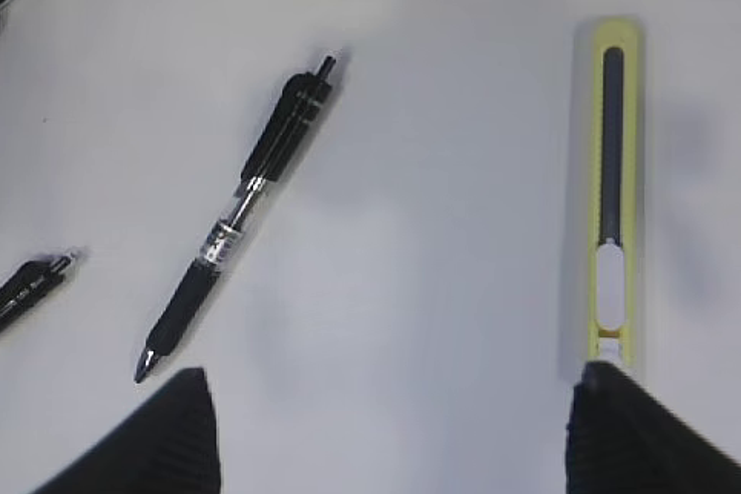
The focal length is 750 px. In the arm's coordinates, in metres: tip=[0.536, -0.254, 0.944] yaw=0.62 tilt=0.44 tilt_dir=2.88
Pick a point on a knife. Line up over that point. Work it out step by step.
Knife: pixel (608, 235)
Spot straight below the gripper: (499, 261)
Error right in the image ≈ 0.036 m
Error up in the image ≈ 0.011 m
Image right, in the arm's axes = (cos(yaw), sin(yaw)) = (cos(0.62), sin(0.62)) = (0.814, 0.581)
Image up, in the arm's axes = (-sin(yaw), cos(yaw)) = (-0.581, 0.814)
Move = error right · image right + error up · image up = 0.036 · (0.814, 0.581) + 0.011 · (-0.581, 0.814) = (0.023, 0.030) m
Target = tip + move = (0.536, -0.254) + (0.023, 0.030) = (0.559, -0.224) m
Length of the move = √(0.023² + 0.030²) = 0.038 m
Lined up before moving (within 0.02 m)? 0.038 ≥ 0.02, so no
